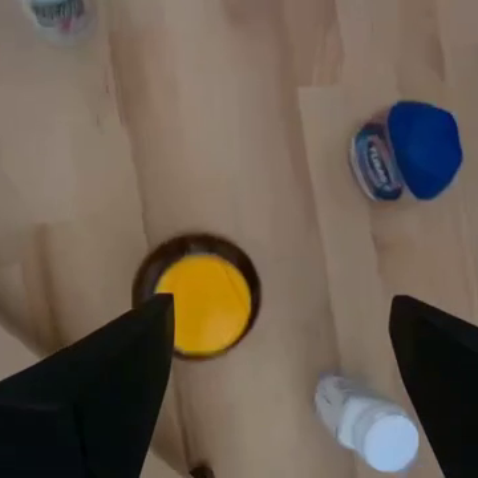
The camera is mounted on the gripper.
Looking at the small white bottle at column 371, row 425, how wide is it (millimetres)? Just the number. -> 42
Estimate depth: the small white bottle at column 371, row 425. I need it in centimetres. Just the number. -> 28.2
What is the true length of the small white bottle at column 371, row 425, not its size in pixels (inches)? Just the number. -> 3.4
